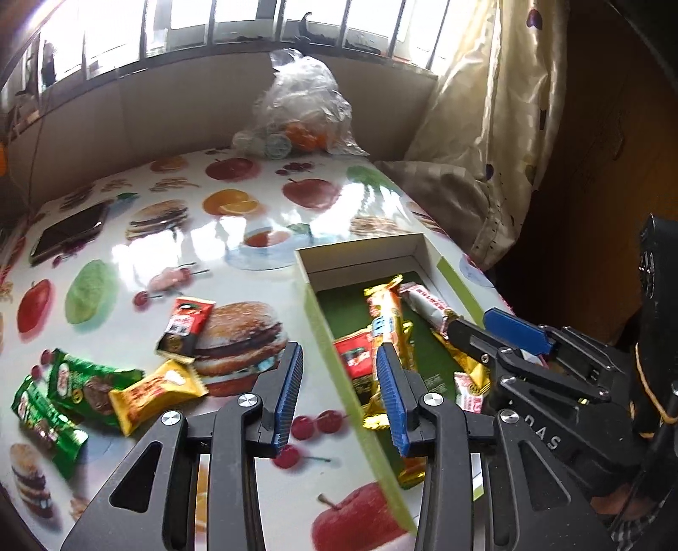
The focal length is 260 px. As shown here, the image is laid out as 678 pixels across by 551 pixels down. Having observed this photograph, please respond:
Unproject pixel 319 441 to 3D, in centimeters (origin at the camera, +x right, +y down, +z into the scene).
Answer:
(-1.3, 11.3, 16.4)

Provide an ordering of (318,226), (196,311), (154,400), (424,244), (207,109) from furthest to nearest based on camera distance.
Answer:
(207,109) > (318,226) > (424,244) > (196,311) > (154,400)

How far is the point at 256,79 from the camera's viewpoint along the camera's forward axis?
1.269ft

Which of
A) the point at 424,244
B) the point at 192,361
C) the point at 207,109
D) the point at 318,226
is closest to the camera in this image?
the point at 192,361

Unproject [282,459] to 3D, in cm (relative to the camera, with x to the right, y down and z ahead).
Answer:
(-3.8, 12.3, 15.1)

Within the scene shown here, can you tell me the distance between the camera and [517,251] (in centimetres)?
68.2

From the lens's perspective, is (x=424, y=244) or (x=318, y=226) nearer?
(x=424, y=244)

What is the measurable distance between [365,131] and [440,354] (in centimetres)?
58.2

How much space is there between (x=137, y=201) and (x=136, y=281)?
17.5 centimetres

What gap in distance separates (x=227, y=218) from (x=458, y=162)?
0.60 m

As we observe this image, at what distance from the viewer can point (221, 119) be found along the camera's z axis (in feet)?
1.36

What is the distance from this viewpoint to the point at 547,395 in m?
0.07

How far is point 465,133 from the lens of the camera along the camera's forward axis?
22.15 inches

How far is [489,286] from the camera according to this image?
29.5 cm

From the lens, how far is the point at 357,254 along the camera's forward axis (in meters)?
0.26

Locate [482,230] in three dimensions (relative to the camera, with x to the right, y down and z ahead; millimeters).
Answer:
(364, -135, 573)

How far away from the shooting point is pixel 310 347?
21.2 cm

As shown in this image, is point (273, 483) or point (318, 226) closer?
point (273, 483)

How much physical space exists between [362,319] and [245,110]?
483 mm

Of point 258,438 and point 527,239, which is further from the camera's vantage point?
point 527,239

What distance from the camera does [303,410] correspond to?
0.583ft

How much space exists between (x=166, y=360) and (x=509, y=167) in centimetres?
72.5

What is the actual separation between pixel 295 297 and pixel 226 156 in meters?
0.34
